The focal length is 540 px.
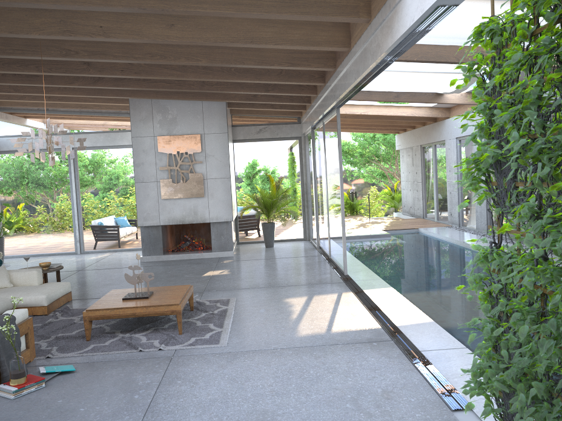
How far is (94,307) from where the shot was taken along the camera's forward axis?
5914 mm

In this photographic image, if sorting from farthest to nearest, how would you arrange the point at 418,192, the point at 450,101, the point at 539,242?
1. the point at 418,192
2. the point at 450,101
3. the point at 539,242

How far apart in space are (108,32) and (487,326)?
5324 millimetres

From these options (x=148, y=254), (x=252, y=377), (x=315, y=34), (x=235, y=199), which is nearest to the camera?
(x=252, y=377)

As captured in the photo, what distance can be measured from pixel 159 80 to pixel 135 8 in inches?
186

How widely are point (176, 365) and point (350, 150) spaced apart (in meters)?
18.7

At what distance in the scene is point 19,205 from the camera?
44.6ft

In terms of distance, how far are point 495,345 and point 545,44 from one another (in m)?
1.50

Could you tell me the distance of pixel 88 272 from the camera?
10613 mm

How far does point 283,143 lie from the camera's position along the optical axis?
13776mm

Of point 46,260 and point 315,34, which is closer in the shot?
point 315,34

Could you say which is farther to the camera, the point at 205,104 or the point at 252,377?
the point at 205,104

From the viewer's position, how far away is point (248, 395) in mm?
4141

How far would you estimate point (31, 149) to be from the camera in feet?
19.8

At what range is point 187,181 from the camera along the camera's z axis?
455 inches

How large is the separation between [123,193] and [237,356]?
31.1 feet

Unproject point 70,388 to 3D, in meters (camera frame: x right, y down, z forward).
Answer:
(-1.75, 1.48, 4.51)

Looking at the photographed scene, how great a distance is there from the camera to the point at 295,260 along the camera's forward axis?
10.7m

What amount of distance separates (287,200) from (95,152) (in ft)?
16.7

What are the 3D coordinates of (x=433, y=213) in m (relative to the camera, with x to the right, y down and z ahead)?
(4.88, 0.09, 17.11)

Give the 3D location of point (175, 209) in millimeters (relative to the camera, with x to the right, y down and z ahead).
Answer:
(-2262, -20, 11618)

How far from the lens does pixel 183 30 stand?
6.22 metres
